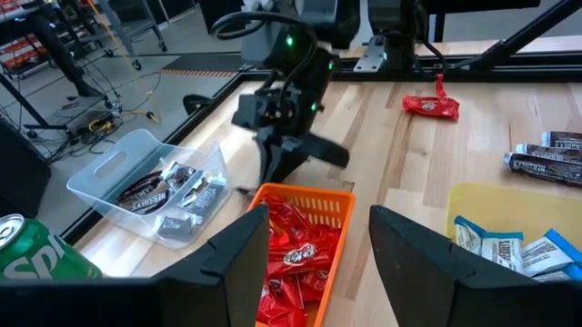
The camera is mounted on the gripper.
<question>Along the gripper's pointing direction, how far is the fingertip plane from the orange bin seen at (326, 205) in inches? Just the number.</question>
<answer>7.8</answer>
<question>left or right for the orange bin seen at (326, 205)</question>
<answer>right</answer>
<question>Please tell me the depth of the dark brown candy bar seen at (560, 172) as seen from the camera. I need it in inches. Just the number.</question>
<answer>13.0</answer>
<question>Of the yellow bin seen at (506, 209) and the piled red candy, which is nearer to your fingertips?</question>
<answer>piled red candy</answer>
<question>How far do I need to slide sideways to line up with the dark brown candy bar seen at (560, 172) in inches?</question>
<answer>right: 11.5</answer>
